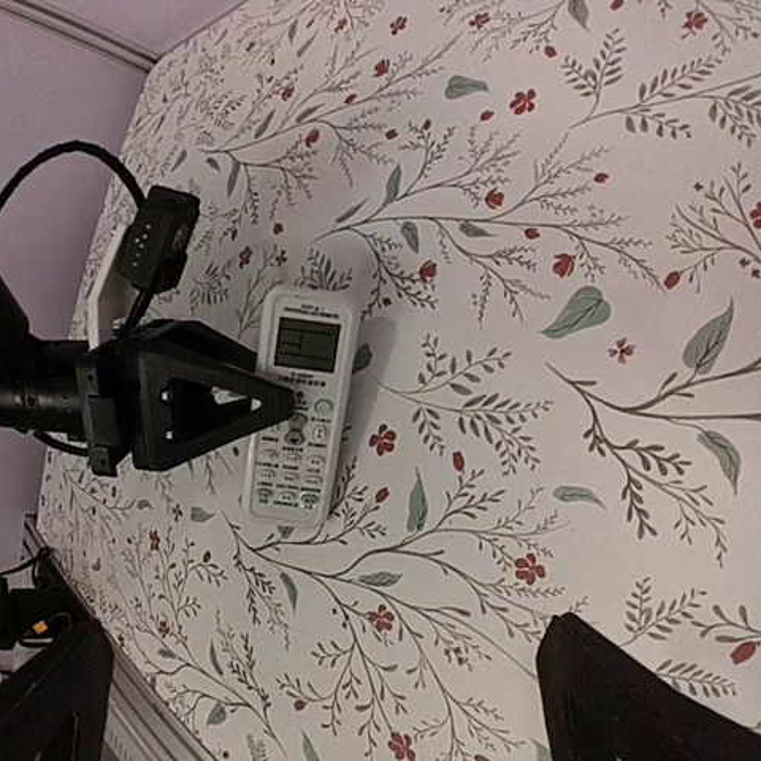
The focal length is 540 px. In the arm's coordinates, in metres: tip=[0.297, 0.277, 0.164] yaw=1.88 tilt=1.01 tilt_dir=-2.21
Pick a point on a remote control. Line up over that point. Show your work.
Remote control: at (308, 325)
Where the gripper would land: (572, 582)
Error right in the image ≈ -0.099 m
Error up in the image ≈ 0.131 m
Image right, in the arm's axes = (cos(yaw), sin(yaw)) = (cos(1.88), sin(1.88)) = (-0.304, 0.953)
Image up, in the arm's axes = (-sin(yaw), cos(yaw)) = (-0.953, -0.304)
Move = error right × image right + error up × image up = -0.099 × (-0.304, 0.953) + 0.131 × (-0.953, -0.304) = (-0.095, -0.134) m
Target = tip + move = (0.297, 0.277) + (-0.095, -0.134) = (0.202, 0.143) m
Length of the move = √((-0.095)² + (-0.134)²) = 0.164 m
Lined up before the move (within 0.02 m)? 0.164 ≥ 0.02, so no
